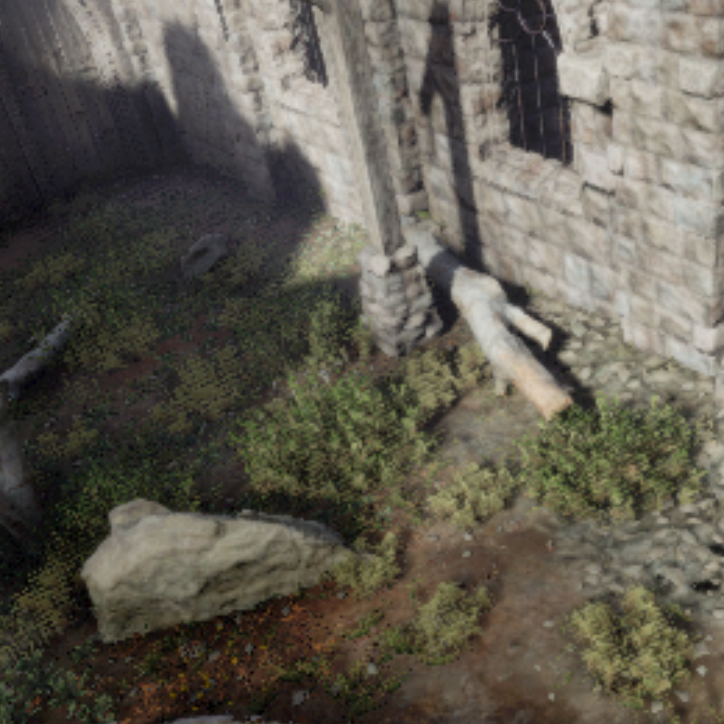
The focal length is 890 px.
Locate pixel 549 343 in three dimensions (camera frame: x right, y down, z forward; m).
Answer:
(2.11, -0.20, 9.63)

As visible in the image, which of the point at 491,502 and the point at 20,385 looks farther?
the point at 20,385

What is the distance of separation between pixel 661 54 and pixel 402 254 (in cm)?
385

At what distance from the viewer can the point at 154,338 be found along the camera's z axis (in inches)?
495

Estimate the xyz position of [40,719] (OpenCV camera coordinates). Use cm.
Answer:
(-230, 267, 735)

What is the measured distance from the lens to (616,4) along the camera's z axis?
774 cm

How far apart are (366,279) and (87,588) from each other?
4.41 metres

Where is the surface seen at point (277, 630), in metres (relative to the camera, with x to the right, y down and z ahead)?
(-0.60, 2.13, 7.41)

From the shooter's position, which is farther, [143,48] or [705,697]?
[143,48]

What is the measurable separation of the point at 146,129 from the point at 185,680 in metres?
16.0

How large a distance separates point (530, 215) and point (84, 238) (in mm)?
9731

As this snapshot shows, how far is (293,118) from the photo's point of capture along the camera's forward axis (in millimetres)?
15391

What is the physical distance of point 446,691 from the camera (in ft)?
20.9

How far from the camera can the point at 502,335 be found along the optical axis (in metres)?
9.42

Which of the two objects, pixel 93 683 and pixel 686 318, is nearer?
pixel 93 683

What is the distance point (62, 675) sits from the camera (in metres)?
7.70

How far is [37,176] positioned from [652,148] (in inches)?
589

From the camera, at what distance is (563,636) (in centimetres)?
646

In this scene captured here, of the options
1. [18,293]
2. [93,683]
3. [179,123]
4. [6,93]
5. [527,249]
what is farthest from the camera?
[179,123]

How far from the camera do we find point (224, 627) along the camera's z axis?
7621 millimetres

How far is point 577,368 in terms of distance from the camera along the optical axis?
9453 millimetres

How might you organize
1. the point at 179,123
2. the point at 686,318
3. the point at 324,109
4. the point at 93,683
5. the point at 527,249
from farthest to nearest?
the point at 179,123 → the point at 324,109 → the point at 527,249 → the point at 686,318 → the point at 93,683

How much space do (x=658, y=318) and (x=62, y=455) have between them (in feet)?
22.0
